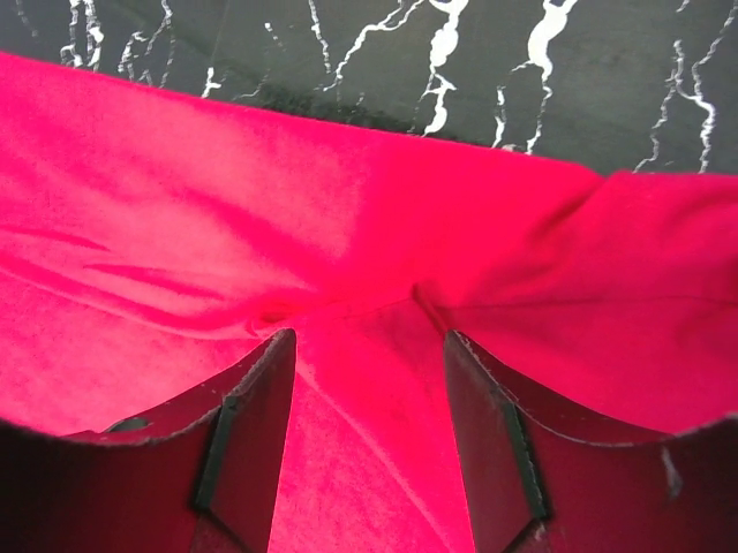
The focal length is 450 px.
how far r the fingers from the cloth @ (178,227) about 4.1 in
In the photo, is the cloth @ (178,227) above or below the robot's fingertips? above
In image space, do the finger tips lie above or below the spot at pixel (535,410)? above
